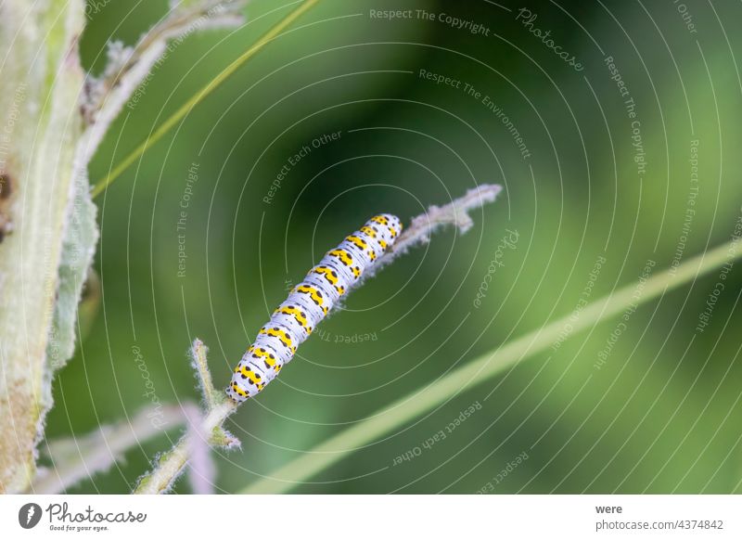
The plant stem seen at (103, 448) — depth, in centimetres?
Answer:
14.5 cm
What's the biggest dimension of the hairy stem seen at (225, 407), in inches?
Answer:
3.1 in
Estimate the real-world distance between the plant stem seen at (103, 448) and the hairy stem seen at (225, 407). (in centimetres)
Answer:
2.1 cm
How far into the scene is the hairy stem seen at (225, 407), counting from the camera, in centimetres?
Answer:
14.5 cm
